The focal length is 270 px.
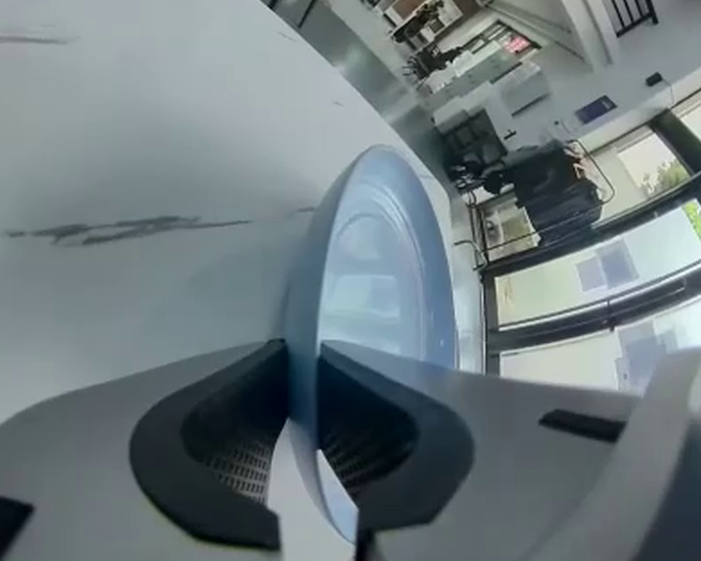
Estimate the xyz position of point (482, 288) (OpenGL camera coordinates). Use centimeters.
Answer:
(143.8, -12.8, -300.5)

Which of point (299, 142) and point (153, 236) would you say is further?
point (299, 142)

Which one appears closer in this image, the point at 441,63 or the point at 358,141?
the point at 358,141

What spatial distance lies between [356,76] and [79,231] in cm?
298.9

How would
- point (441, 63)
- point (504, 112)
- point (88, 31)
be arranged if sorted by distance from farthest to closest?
point (441, 63) > point (504, 112) > point (88, 31)

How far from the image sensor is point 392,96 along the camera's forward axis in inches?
111.18

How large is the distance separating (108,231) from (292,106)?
0.25m

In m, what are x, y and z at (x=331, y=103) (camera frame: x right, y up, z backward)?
(-0.019, 0.258, -0.345)

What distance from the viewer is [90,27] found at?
3.93 inches

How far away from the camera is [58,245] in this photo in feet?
0.34

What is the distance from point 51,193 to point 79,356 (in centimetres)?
10.2

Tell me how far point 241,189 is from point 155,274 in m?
0.10

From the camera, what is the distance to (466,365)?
93.46 inches

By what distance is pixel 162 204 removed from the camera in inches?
6.14

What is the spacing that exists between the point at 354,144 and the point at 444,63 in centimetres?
552.5

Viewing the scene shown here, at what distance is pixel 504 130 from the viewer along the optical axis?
3062mm

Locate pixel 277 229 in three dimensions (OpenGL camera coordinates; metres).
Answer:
(-0.063, 0.044, -0.230)

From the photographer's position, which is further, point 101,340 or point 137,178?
point 137,178

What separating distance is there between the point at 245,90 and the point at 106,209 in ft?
0.65

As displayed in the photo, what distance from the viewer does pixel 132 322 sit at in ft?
0.44

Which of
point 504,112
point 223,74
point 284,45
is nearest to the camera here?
point 223,74

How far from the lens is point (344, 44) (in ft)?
7.68

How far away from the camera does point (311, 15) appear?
202.2 centimetres
